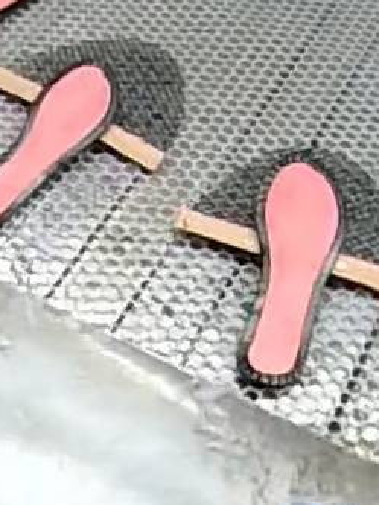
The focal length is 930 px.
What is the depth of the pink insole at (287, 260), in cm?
83.5
